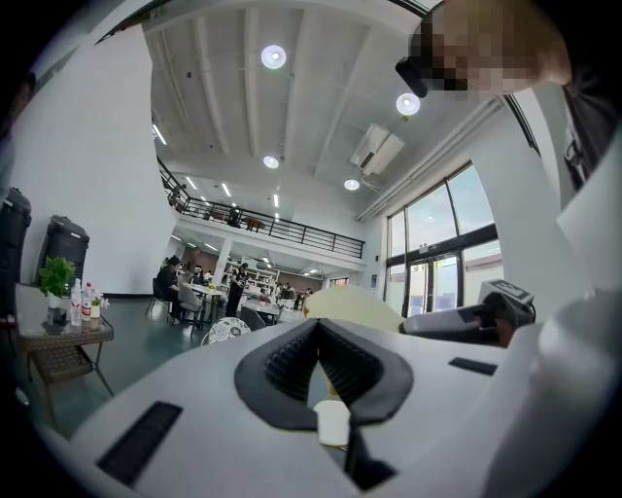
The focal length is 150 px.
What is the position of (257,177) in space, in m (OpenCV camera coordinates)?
(-2.238, -2.817, 5.297)

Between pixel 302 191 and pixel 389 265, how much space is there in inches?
169.94

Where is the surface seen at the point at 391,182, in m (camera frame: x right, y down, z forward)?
(2.691, -2.282, 4.482)

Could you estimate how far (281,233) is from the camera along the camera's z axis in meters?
5.398

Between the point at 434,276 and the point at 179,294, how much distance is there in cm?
526.7

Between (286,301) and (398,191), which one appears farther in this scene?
(286,301)

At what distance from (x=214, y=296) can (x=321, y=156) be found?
5296 millimetres

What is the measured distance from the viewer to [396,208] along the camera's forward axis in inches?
183.53

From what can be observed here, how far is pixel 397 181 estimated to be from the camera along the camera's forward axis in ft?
13.043

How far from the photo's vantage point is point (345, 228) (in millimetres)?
6055

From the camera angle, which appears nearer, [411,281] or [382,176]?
[411,281]

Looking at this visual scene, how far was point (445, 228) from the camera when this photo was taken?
2834 mm

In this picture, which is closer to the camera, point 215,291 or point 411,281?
point 215,291

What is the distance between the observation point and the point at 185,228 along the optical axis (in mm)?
4394

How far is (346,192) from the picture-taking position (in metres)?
6.119

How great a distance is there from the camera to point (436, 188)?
10.448ft

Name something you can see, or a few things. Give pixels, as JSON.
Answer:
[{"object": "bread", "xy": [353, 306]}]

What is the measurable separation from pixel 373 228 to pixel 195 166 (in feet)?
25.496
